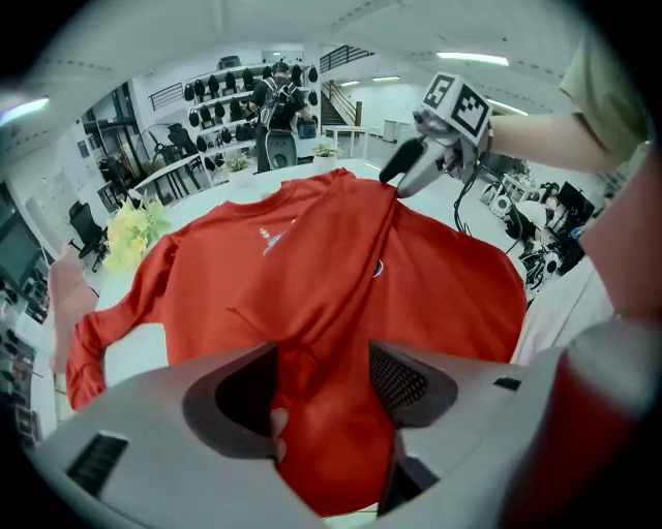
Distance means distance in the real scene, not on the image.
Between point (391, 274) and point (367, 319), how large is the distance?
0.061 metres

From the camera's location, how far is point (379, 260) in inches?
7.01

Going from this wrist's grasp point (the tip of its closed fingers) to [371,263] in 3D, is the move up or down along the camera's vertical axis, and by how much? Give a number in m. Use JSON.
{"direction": "up", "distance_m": 0.054}

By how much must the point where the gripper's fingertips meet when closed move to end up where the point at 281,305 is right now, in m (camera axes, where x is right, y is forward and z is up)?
(-0.049, 0.024, 0.017)

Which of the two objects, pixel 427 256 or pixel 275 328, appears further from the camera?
pixel 427 256

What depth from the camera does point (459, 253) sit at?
18.5 centimetres

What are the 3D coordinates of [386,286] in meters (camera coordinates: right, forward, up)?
(0.062, 0.157, -0.024)

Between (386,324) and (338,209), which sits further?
(338,209)

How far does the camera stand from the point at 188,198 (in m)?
0.320

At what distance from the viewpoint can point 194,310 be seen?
128 millimetres

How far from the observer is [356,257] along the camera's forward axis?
16.9 centimetres

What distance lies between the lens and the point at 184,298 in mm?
135

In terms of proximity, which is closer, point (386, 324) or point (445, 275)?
point (386, 324)

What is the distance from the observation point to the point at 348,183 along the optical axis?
0.875ft

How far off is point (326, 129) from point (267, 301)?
12.217ft

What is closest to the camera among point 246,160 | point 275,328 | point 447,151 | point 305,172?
point 275,328

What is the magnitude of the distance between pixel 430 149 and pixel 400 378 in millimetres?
264

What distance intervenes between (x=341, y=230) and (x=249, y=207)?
163mm

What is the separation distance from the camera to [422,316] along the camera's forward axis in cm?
13.3

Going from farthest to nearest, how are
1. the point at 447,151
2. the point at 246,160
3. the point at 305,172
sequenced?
the point at 305,172 > the point at 246,160 > the point at 447,151

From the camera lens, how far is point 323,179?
0.293 meters

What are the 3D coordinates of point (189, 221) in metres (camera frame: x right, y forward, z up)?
(-0.283, 0.252, 0.088)

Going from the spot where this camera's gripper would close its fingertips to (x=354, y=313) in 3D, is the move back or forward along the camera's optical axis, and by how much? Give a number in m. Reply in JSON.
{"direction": "forward", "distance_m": 0.024}

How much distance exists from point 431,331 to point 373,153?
4738 mm

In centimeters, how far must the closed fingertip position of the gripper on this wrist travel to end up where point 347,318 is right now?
2.2

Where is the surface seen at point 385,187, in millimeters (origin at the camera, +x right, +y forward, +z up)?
(103, 252, 138)
